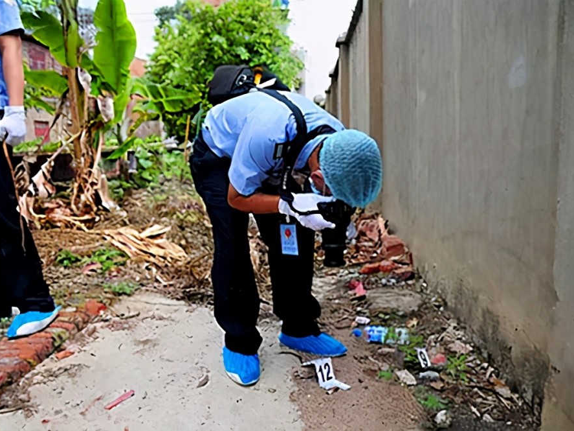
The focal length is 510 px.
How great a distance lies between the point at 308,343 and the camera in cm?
253

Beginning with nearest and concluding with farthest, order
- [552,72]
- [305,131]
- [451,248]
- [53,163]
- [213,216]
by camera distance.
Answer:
[552,72] < [305,131] < [213,216] < [451,248] < [53,163]

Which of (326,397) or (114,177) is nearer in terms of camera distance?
(326,397)

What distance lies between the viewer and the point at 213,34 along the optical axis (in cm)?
893

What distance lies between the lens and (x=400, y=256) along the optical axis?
384cm

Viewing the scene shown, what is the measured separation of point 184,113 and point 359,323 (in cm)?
708

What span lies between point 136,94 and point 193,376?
4888 mm

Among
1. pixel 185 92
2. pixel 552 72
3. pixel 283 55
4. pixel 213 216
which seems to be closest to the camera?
pixel 552 72

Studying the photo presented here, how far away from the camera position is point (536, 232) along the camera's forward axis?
5.94 feet

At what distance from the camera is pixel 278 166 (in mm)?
2041

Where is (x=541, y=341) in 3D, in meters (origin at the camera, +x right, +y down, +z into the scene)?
(0.92, 0.45, 1.82)

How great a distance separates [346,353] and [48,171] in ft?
11.8

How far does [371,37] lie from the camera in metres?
5.00

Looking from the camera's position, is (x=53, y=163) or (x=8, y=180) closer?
(x=8, y=180)

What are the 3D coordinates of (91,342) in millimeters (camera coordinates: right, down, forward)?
(-1049, 681, 2718)

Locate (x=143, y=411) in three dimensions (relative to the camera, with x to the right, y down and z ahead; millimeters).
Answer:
(-583, 799, 2064)

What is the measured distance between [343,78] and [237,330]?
624 centimetres

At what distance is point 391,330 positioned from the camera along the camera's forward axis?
2.71 meters

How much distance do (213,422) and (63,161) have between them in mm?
5121

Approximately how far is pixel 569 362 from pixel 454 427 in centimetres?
53

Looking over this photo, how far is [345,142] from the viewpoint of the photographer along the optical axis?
1.79 metres

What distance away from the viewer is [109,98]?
5432mm
